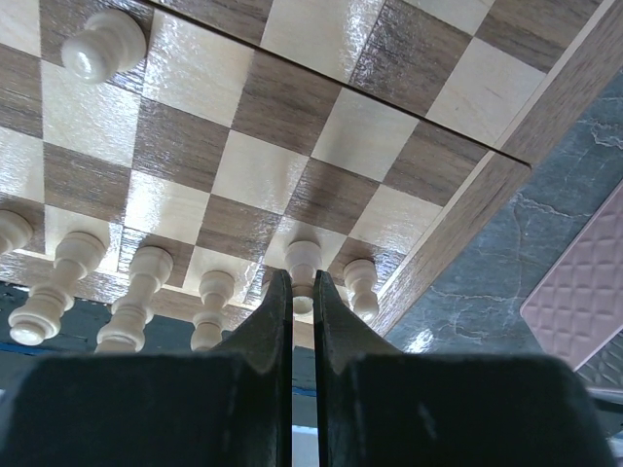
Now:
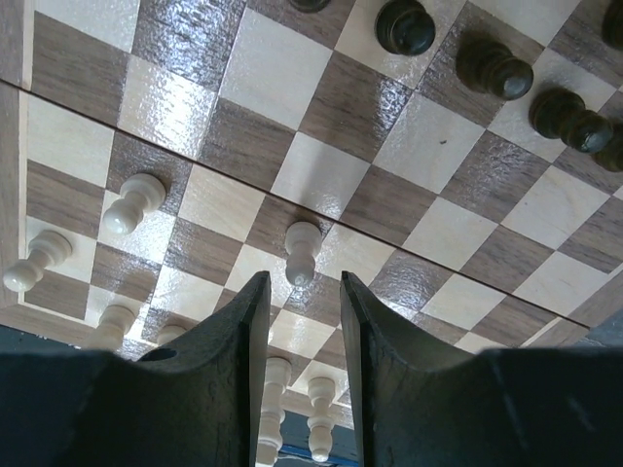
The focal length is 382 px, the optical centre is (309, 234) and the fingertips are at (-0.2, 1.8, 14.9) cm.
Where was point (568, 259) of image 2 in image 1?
[493, 51]
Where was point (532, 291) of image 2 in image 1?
[452, 111]
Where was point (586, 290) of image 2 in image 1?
[521, 103]
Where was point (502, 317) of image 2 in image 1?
[419, 157]
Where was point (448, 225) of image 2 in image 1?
out of view
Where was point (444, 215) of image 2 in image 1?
out of view
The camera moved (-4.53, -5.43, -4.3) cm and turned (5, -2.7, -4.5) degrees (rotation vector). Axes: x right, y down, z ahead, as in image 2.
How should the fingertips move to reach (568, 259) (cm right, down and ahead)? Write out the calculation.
In image 1: (493, 51)
Lens distortion: small
Corrected for the turn = (493, 51) rotated by (-5, 2.7, 4.5) degrees = (521, 102)
Parallax in y = 102 - 259 = -157 px
Pixels from centre = 102 - 234 = -132 px
Depth = (focal length * move down - pixels from centre * move ahead) / parallax = (382 * (-5.43) - (-132) * (-4.3)) / (-157) = (-2074.26 - 567.6) / (-157) = -2641.86 / (-157) = 16.8 cm
Right of the camera ~ 11.6 cm
Down from the camera ~ 1.1 cm
Offset = (right, down, depth) - fingertips = (11.6, 1.1, 16.8) - (-0.2, 1.8, 14.9) = (11.8, -0.7, 1.9) cm
Would the fingertips close on that exact spot? no
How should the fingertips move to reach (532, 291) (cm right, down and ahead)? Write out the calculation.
In image 1: (452, 111)
Lens distortion: small
Corrected for the turn = (452, 111) rotated by (-5, 2.7, 4.5) degrees = (477, 157)
Parallax in y = 157 - 291 = -134 px
Pixels from centre = 157 - 234 = -77 px
Depth = (focal length * move down - pixels from centre * move ahead) / parallax = (382 * (-5.43) - (-77) * (-4.3)) / (-134) = (-2074.26 - 331.1) / (-134) = -2405.36 / (-134) = 18.0 cm
Right of the camera ~ 10.7 cm
Down from the camera ~ 2.7 cm
Offset = (right, down, depth) - fingertips = (10.7, 2.7, 18.0) - (-0.2, 1.8, 14.9) = (10.9, 0.9, 3.1) cm
Would the fingertips close on that exact spot? no
